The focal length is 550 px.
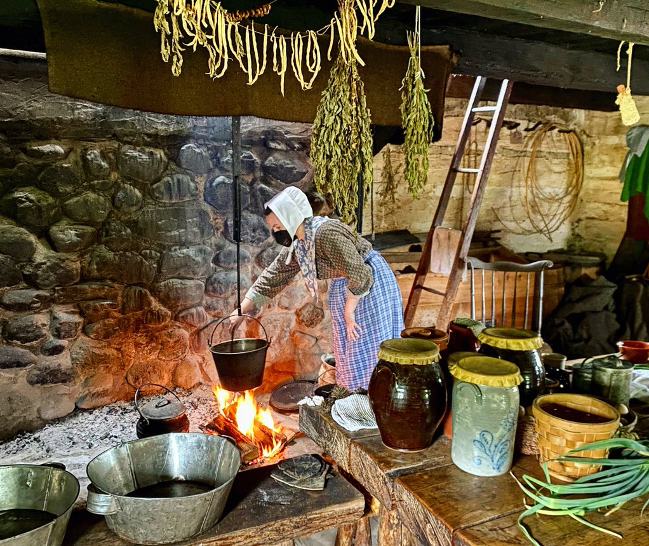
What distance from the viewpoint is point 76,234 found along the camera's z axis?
348 cm

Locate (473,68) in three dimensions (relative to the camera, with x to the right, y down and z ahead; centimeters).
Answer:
(85, -116, 308)

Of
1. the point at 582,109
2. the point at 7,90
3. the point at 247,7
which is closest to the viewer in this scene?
the point at 247,7

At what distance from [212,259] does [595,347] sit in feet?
12.2

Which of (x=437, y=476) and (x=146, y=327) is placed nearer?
(x=437, y=476)

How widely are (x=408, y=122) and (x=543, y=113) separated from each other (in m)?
4.64

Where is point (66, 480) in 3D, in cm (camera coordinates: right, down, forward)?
(-79, 63, 170)

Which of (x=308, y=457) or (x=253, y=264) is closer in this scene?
(x=308, y=457)

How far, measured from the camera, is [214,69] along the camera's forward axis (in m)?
1.99

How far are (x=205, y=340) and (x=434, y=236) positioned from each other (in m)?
2.04

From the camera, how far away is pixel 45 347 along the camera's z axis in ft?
11.6

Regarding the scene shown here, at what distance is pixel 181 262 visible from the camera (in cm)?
381

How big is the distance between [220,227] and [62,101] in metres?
1.26

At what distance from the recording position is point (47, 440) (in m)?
3.48

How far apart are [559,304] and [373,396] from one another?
462 centimetres

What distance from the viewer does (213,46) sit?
229cm

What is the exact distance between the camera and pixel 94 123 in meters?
3.45

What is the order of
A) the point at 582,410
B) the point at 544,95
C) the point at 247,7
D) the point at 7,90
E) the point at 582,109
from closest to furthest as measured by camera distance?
the point at 582,410 → the point at 247,7 → the point at 7,90 → the point at 544,95 → the point at 582,109

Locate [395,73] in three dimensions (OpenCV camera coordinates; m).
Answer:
(0.37, -1.02, 2.79)

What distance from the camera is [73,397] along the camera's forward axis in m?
3.68

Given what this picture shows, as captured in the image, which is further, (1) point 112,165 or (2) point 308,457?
(1) point 112,165

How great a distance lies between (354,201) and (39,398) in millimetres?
2726

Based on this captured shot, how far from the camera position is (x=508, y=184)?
6.13 metres
